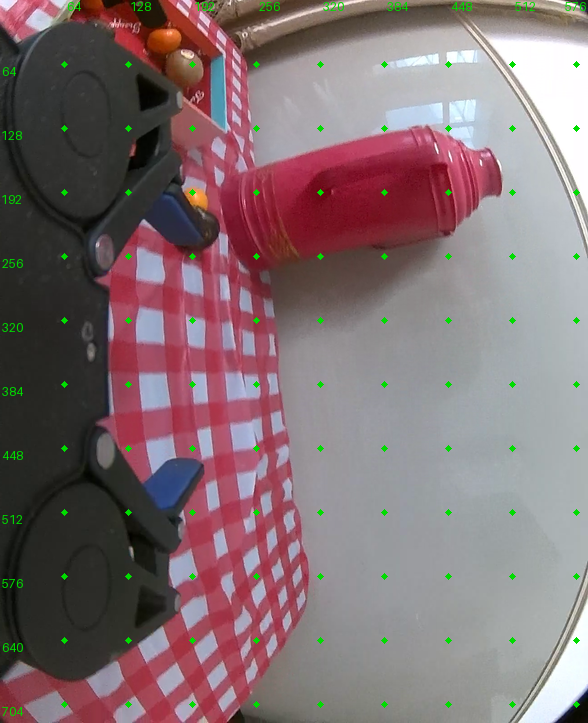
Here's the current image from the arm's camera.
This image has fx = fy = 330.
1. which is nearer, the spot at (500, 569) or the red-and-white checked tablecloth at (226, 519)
red-and-white checked tablecloth at (226, 519)
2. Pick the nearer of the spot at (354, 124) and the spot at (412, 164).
spot at (412, 164)
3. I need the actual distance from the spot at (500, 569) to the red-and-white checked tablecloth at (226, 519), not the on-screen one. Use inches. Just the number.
18.1
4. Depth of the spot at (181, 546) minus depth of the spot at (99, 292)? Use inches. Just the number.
8.1
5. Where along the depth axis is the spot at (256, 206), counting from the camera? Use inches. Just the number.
15.4
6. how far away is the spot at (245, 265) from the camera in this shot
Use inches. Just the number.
17.8
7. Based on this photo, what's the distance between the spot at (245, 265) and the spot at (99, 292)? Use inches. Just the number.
16.2
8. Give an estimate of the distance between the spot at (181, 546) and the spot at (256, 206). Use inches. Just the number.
15.1
